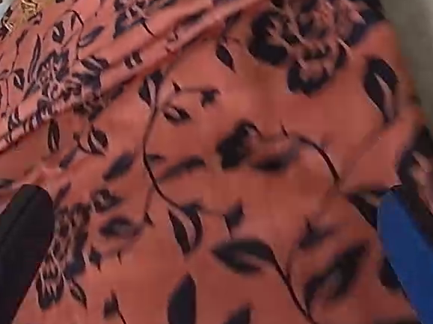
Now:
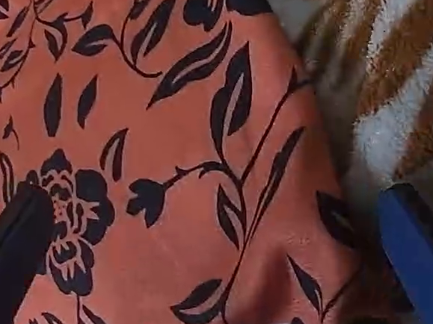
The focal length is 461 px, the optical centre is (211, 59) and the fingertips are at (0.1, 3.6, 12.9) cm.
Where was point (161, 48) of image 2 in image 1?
[347, 307]
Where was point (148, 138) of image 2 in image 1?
out of view
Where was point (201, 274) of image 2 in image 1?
out of view
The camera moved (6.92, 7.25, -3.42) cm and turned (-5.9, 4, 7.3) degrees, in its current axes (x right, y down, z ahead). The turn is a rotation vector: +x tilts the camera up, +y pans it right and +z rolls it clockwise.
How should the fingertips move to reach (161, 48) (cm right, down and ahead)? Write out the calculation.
In image 1: (347, 307)
Lens distortion: too large to triangulate
Estimated depth ≈ 19.0 cm
Right of the camera = (x - centre x) × depth / focal length = (161 - 211) × 19.0 / 461 = -2.1 cm
Down from the camera = (y - centre y) × depth / focal length = (48 - 59) × 19.0 / 461 = -0.5 cm
From the fingertips = (right, down, depth) - fingertips = (-2.1, -0.5, 19.0) - (0.1, 3.6, 12.9) = (-2.2, -4.1, 6.1) cm
Between the fingers? no
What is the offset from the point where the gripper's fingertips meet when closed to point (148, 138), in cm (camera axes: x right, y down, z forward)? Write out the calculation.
In image 1: out of view, so can't triangulate
Estimated depth ≈ 18.0 cm
Right of the camera = (x - centre x) × depth / focal length = (148 - 211) × 18.0 / 461 = -2.5 cm
Down from the camera = (y - centre y) × depth / focal length = (138 - 59) × 18.0 / 461 = 3.1 cm
From the fingertips = (right, down, depth) - fingertips = (-2.5, 3.1, 18.0) - (0.1, 3.6, 12.9) = (-2.6, -0.5, 5.1) cm
Between the fingers? no
